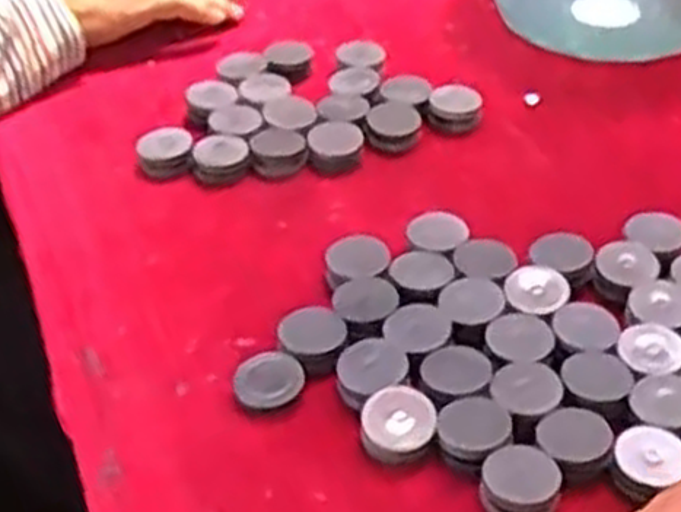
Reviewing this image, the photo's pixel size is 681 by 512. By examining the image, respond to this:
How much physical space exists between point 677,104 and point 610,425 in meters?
0.32

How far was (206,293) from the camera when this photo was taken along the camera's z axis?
598mm

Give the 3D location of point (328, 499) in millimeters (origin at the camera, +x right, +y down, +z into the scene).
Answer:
(-5, 107, 493)

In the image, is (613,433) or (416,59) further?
(416,59)

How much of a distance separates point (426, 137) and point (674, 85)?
196 mm

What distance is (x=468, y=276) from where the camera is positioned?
57.9cm

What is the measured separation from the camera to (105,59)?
773 mm

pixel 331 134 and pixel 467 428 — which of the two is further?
pixel 331 134

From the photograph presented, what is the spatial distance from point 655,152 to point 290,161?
0.23 metres

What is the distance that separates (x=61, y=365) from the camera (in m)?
0.57

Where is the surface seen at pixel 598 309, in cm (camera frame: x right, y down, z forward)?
(13.0, 2.7, 55.8)

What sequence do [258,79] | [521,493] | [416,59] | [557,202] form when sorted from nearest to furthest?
[521,493] → [557,202] → [258,79] → [416,59]

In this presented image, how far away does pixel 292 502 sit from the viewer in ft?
1.62

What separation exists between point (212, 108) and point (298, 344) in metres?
0.22

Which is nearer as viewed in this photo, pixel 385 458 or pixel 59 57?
pixel 385 458

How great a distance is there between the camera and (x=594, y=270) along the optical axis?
0.59 metres

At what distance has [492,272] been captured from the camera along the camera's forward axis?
1.913 feet

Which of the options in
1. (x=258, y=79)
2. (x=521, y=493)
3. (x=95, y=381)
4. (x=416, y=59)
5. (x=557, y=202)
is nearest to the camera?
(x=521, y=493)

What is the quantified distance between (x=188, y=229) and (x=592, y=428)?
265mm

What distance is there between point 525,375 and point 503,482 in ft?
0.21

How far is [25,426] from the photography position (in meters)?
0.92

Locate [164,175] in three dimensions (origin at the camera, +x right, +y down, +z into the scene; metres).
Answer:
(-0.105, -0.048, 0.673)

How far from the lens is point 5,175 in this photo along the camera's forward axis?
0.69m
